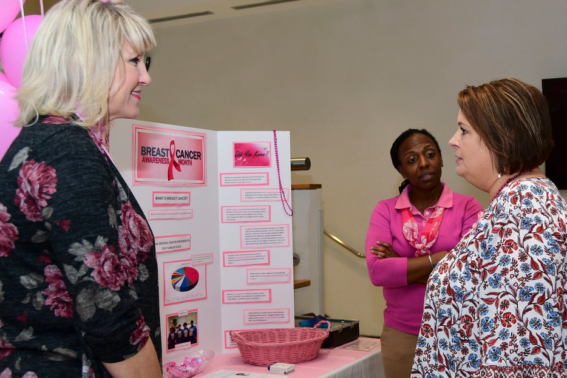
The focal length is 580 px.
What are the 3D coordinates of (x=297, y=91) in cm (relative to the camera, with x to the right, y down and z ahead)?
(11, -78, 465)

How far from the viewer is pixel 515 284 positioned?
1471 mm

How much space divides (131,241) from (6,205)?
9.8 inches

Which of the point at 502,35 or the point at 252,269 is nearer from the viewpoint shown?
the point at 252,269

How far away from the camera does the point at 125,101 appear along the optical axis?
4.30ft

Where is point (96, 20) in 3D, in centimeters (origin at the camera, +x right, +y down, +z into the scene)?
(-40, -36, 123)

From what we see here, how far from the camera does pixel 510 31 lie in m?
3.91

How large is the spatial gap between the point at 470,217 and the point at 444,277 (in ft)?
3.70

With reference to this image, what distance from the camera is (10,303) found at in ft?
3.74

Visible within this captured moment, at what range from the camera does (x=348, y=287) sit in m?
4.48

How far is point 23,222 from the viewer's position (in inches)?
44.1

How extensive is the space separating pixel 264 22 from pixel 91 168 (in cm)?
384

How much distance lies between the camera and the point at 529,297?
145 cm

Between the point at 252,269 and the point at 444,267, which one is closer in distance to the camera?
the point at 444,267

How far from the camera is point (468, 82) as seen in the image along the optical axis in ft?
13.3

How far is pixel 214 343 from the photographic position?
2712mm

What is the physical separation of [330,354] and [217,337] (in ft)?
1.75

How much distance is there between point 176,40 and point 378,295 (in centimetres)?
278

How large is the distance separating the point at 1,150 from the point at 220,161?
1159 mm

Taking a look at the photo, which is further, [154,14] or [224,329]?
[154,14]

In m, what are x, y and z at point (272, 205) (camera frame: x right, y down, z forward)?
(-0.05, 0.08, 2.81)

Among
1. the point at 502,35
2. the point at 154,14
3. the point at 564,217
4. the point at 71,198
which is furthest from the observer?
the point at 154,14

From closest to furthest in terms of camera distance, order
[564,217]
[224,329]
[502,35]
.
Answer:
[564,217] < [224,329] < [502,35]
